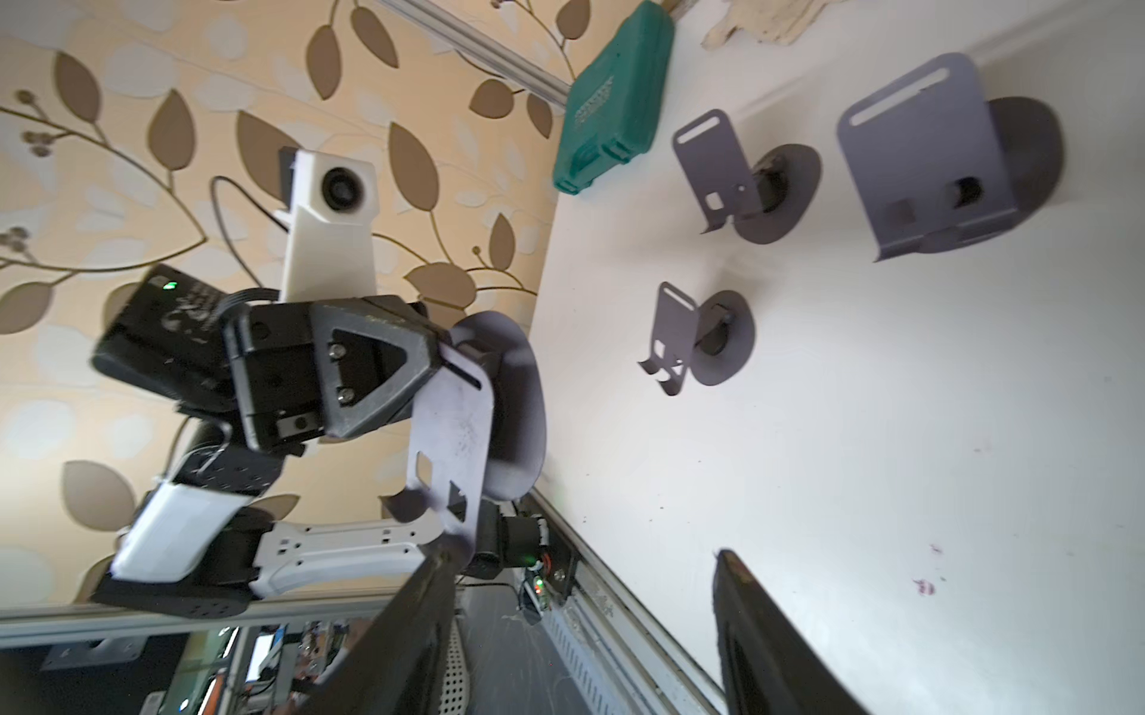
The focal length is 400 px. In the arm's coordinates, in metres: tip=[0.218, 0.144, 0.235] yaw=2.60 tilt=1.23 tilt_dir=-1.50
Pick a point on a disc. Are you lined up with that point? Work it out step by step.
Disc: pixel (519, 438)
Going straight down, the gripper lands at: (970, 562)
Error right in the picture: about -0.074 m
Error up in the picture: about 0.047 m
Picture right, in the arm's axes = (cos(yaw), sin(yaw)) = (cos(2.60), sin(2.60)) = (-0.857, 0.516)
Picture up, in the arm's axes = (-sin(yaw), cos(yaw)) = (-0.516, -0.857)
Move = error right * picture right + error up * picture up = -0.074 * (-0.857, 0.516) + 0.047 * (-0.516, -0.857) = (0.039, -0.078) m
Target = tip + move = (0.218, 0.144) + (0.039, -0.078) = (0.257, 0.066) m
Length of the move = sqrt(0.039^2 + (-0.078)^2) = 0.087 m
Lined up (within 0.02 m)? 0.087 >= 0.02, so no
